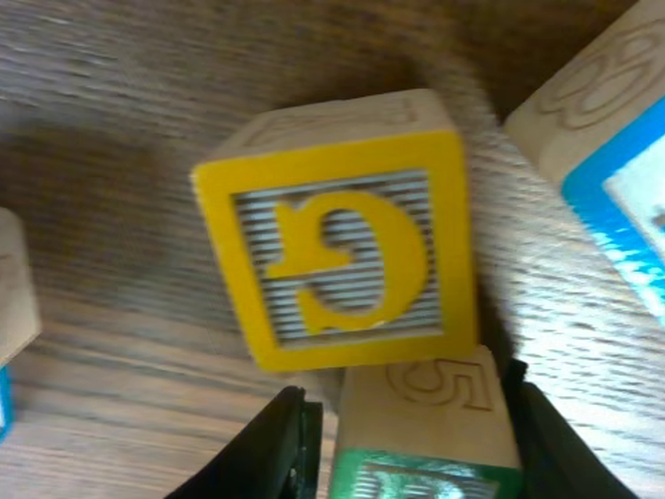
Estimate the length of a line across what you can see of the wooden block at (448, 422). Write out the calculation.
True size ≈ 2.8 cm
Opposite edges: (340, 422), (509, 422)
Size in the image = 509 − 340 = 169 px
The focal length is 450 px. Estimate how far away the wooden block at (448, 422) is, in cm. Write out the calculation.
Depth = focal length × true size ÷ size in the image = 450 × 2.8 ÷ 169 = 7.5 cm
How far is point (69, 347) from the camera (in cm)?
10.2
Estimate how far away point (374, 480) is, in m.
0.070
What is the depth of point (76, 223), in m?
0.088
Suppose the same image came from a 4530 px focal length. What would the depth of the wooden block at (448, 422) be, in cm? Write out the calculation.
Depth = focal length × true size ÷ size in the image = 4530 × 2.8 ÷ 169 = 75.1 cm
